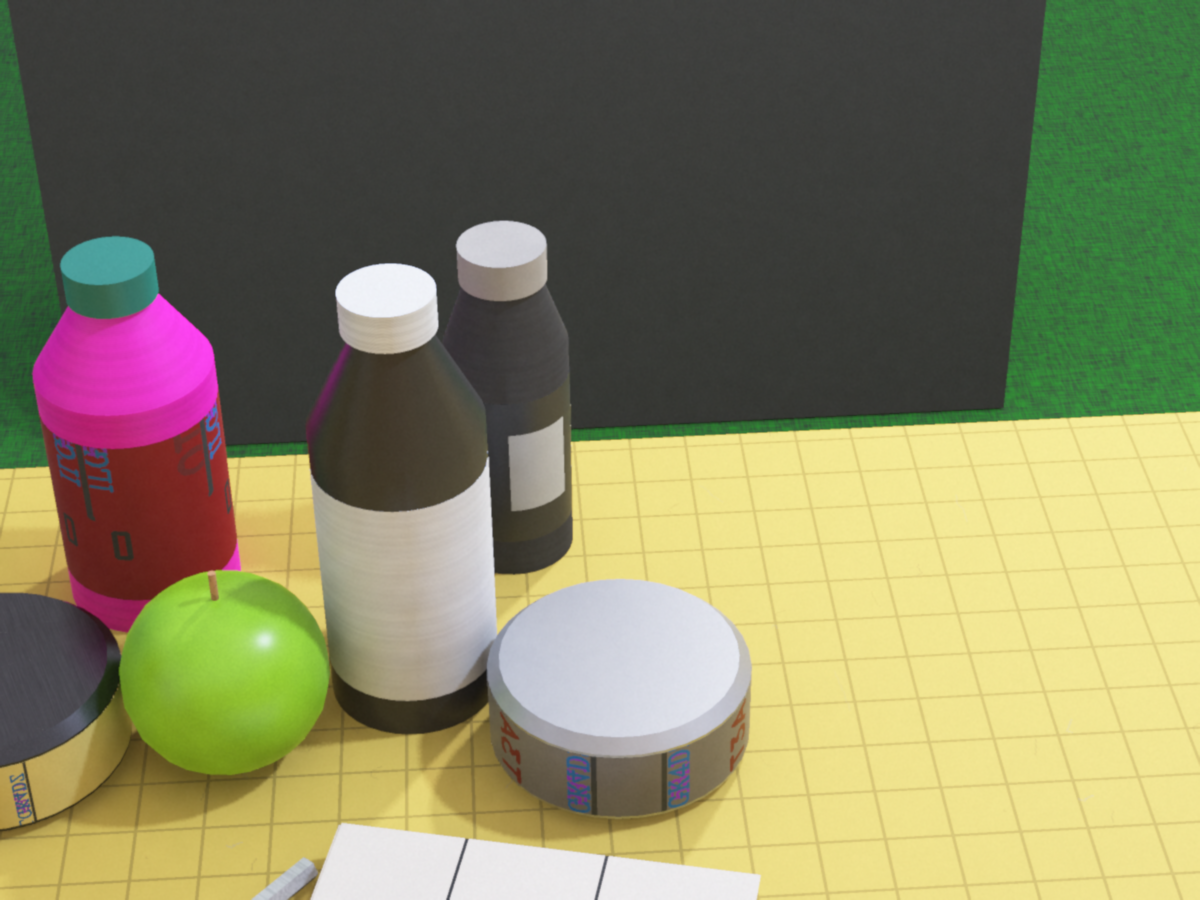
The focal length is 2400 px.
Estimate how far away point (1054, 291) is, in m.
2.46
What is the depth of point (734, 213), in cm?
214.1
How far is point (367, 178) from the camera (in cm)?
209.7
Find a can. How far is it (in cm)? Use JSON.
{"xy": [619, 698], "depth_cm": 75.1}
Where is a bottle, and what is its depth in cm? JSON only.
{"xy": [517, 390], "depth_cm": 81.1}
